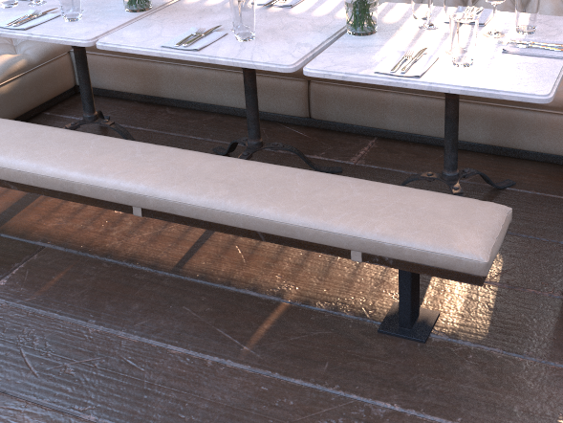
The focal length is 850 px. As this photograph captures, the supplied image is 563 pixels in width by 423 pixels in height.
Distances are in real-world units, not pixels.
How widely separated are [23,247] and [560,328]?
188 centimetres

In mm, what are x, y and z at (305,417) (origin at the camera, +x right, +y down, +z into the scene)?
(66, 537, 2298)

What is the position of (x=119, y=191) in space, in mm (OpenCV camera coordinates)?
(-500, -64, 2676)

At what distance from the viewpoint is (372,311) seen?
2666 mm

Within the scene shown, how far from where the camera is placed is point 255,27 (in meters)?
3.08

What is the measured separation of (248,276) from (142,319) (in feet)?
1.23

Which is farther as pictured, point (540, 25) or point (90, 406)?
point (540, 25)

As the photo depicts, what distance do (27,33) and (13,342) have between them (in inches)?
45.7

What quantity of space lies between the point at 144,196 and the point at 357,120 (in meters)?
1.37

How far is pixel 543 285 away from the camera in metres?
2.71

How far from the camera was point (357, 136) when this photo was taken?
12.4 feet

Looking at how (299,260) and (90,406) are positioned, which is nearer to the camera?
(90,406)

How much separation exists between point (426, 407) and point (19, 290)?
142 cm

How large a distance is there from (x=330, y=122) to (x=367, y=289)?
1245mm

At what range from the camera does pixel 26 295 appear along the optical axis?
9.48 feet

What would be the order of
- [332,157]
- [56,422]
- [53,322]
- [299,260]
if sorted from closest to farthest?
[56,422], [53,322], [299,260], [332,157]

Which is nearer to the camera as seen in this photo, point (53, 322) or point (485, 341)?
point (485, 341)

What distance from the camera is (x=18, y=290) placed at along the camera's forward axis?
115 inches

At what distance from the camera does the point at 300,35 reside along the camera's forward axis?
2.96 metres

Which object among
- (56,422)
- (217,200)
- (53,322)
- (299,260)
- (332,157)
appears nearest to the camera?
(56,422)

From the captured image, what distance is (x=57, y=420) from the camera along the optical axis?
2371 millimetres

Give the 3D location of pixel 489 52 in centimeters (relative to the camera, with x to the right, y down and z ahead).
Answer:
(69, -52, 271)

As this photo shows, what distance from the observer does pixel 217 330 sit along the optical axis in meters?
2.65
